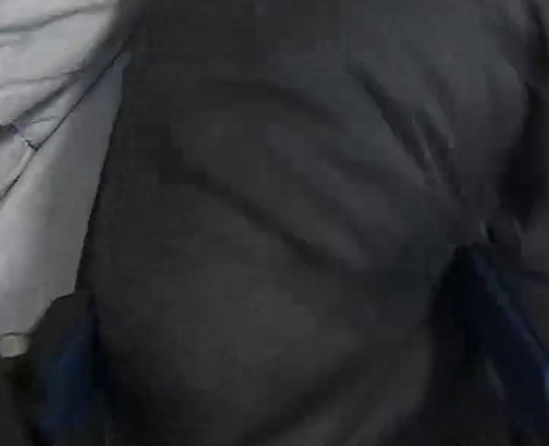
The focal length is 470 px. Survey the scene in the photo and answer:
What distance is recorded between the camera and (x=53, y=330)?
83 millimetres

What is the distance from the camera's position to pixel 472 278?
10.1 centimetres

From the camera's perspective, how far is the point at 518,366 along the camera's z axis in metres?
0.078

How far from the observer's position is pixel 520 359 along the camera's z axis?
0.255 feet

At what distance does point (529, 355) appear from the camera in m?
0.074

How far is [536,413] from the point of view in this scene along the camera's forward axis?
0.228 feet

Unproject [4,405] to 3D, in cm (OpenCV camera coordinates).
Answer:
(-4.4, 3.2, 6.4)

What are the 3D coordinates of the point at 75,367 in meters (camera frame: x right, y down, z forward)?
(-0.038, 0.029, 0.082)

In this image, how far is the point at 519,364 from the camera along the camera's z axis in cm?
7.8

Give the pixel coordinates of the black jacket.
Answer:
(391, 106)

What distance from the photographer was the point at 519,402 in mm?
77
